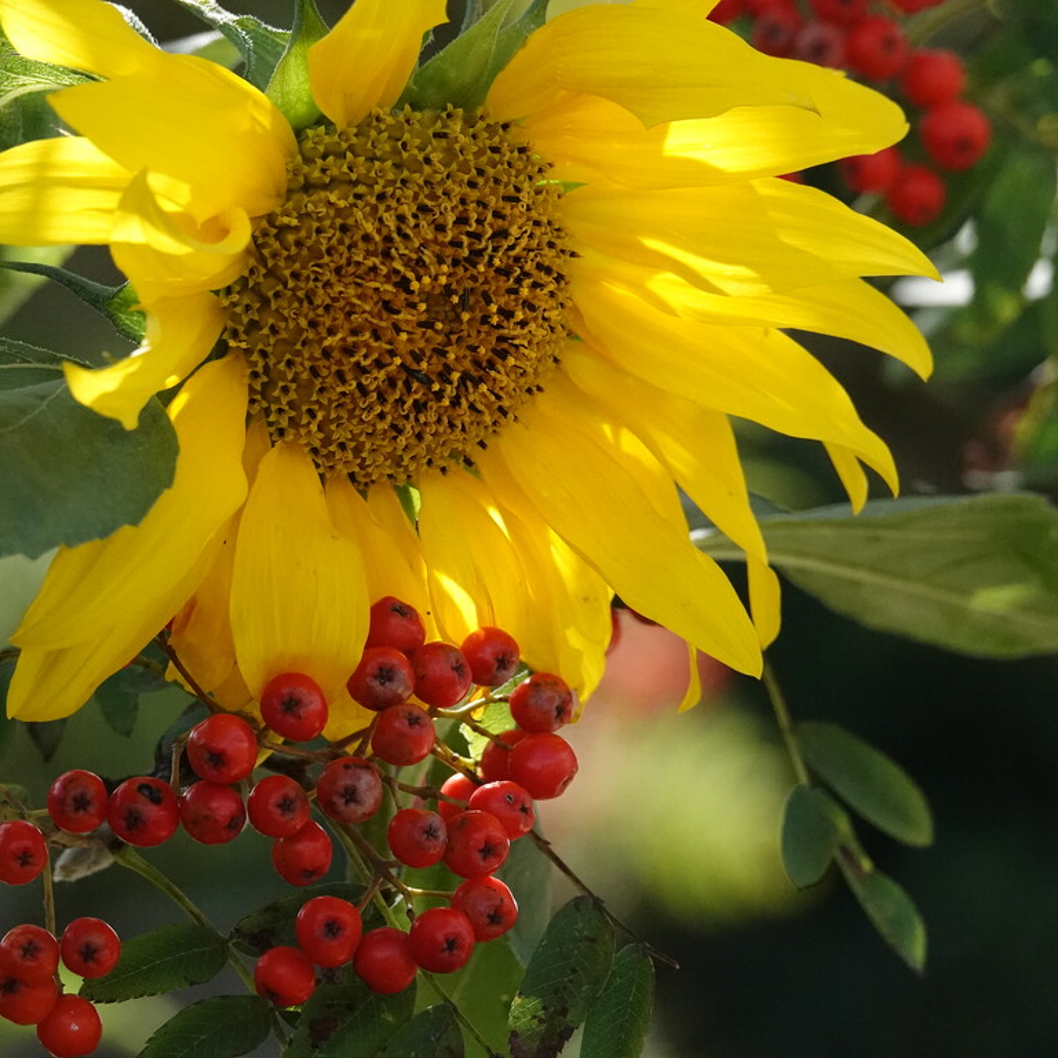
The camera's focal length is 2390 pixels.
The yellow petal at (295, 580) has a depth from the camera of 13.0 inches.
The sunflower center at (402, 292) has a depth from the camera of 13.7 inches.
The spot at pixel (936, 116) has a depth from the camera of 19.0 inches.
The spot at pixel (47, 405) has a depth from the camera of 11.6 inches.
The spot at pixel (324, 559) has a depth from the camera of 13.2 inches.
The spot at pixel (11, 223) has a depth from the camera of 11.8 inches.
